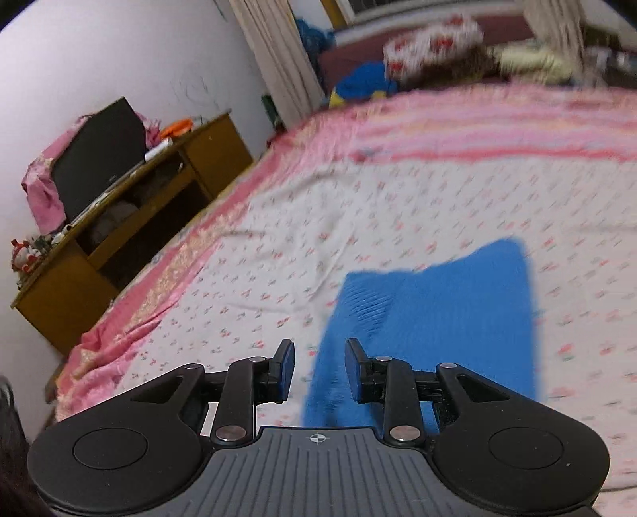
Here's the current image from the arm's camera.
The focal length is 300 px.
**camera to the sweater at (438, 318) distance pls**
Close to 253 millimetres.

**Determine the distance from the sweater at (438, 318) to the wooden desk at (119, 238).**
1196 millimetres or so.

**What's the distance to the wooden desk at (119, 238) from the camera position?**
Around 1000 millimetres.

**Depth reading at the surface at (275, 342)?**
I'd say 326 millimetres.

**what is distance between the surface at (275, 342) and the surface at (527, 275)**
The distance is about 274 millimetres.

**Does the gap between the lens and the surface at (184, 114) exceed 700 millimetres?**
Yes.

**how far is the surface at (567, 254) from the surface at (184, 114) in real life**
Estimated: 2146 millimetres.

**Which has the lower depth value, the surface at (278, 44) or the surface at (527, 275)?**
Going with the surface at (527, 275).

